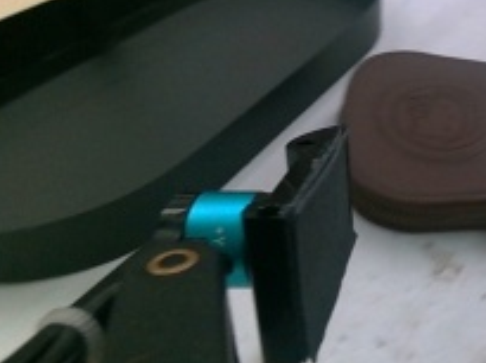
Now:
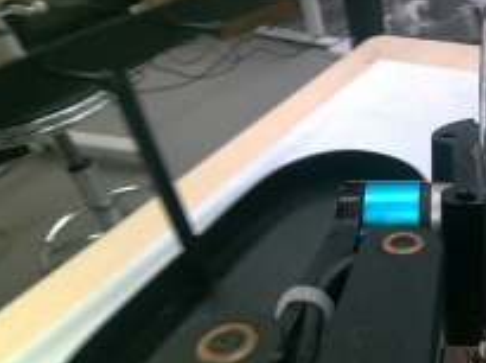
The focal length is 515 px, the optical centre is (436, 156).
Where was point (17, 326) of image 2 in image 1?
out of view
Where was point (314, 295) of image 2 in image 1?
on the gripper
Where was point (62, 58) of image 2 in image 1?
out of view
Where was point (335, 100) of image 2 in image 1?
out of view
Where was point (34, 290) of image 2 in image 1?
out of view
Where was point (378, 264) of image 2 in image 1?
on the gripper
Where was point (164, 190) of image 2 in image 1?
out of view
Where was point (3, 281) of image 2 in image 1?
out of view
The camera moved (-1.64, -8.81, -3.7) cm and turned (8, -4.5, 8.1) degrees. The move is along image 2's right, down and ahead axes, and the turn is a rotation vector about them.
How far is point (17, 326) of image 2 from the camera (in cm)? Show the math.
In image 1: out of view, so can't triangulate
Depth by eye ~ 36.3 cm
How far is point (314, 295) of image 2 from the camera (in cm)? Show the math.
In image 1: it moves with the camera, so can't triangulate
Depth by eye ~ 7.1 cm
